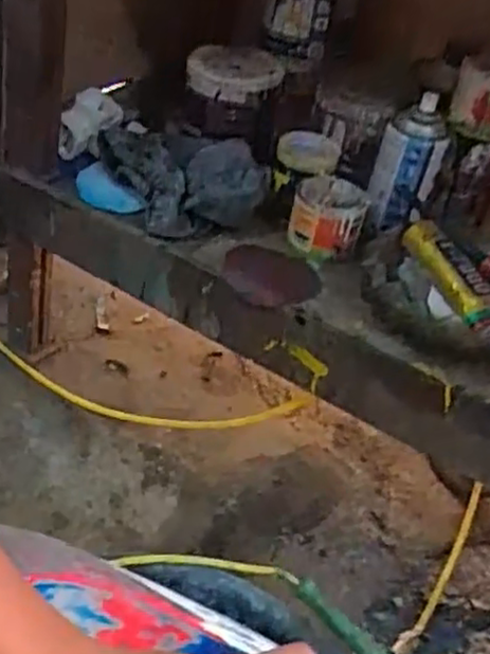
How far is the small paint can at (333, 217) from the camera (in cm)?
78.0
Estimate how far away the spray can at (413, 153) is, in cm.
77.6
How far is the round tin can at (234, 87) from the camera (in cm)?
83.6
